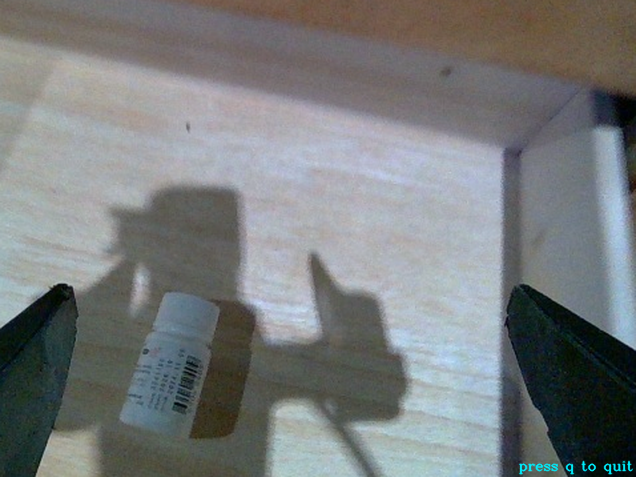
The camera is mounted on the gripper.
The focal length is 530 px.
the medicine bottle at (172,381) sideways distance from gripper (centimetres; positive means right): -3.7
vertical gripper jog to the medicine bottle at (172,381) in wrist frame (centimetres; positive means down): 10.4
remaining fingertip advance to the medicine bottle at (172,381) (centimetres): 6.8
